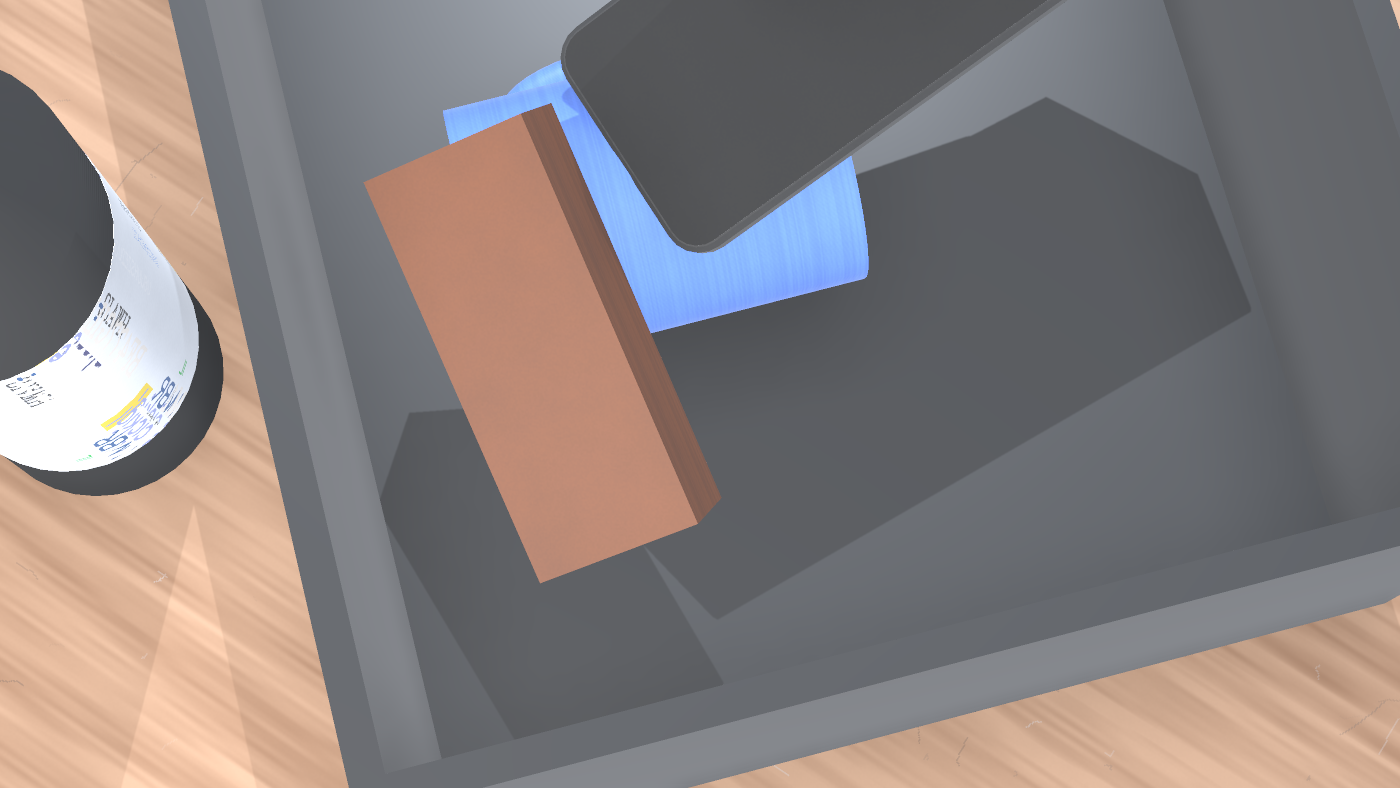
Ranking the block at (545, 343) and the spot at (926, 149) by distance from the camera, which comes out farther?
The spot at (926, 149) lies farther out.
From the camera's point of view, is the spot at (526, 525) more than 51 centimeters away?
yes
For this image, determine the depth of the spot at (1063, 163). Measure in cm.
Looks like 81.7 centimeters.
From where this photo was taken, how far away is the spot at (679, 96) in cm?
The spot at (679, 96) sits about 72.3 centimeters away.
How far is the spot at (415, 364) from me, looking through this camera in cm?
It's about 80.4 centimeters away.
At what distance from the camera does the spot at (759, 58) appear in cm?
The spot at (759, 58) sits about 71.6 centimeters away.
